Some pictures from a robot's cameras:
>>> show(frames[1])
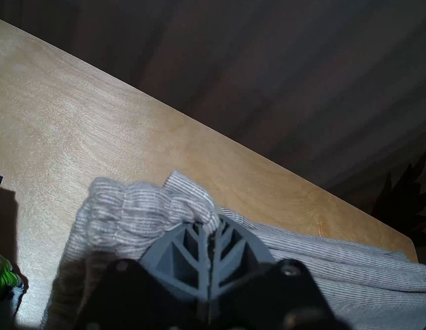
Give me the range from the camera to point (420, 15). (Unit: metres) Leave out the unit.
0.520
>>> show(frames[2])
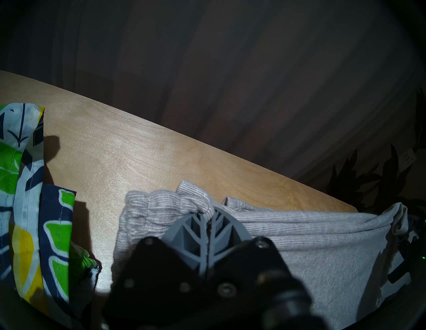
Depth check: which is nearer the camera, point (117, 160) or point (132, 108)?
point (117, 160)
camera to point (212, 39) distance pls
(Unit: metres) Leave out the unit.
0.565
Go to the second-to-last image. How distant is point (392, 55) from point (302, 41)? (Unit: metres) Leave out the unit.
0.280
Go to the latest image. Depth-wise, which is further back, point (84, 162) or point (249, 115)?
point (249, 115)
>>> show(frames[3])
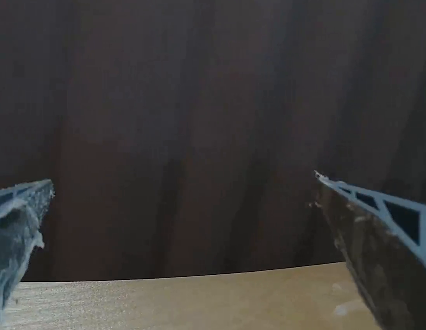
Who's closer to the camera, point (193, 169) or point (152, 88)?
point (152, 88)
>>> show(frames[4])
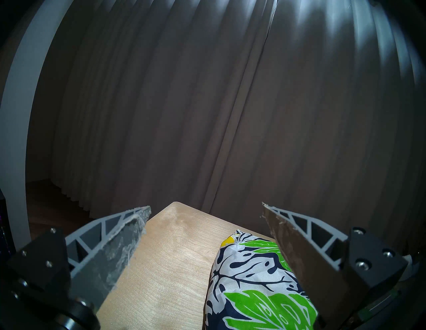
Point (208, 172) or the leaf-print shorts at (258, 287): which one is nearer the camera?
leaf-print shorts at (258, 287)
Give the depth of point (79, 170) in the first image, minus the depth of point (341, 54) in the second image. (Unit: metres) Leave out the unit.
-0.350
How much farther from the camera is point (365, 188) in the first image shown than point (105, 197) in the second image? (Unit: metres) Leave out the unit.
1.008
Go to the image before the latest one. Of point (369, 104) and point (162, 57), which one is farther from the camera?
point (369, 104)
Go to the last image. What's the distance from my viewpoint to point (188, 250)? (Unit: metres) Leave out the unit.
0.356
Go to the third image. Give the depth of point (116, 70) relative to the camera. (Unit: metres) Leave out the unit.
0.715
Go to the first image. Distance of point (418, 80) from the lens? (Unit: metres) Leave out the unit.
0.677
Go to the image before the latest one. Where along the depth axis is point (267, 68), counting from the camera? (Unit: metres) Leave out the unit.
0.810
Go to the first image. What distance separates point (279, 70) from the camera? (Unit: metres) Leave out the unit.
0.742
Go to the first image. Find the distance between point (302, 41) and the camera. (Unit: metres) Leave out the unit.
0.657
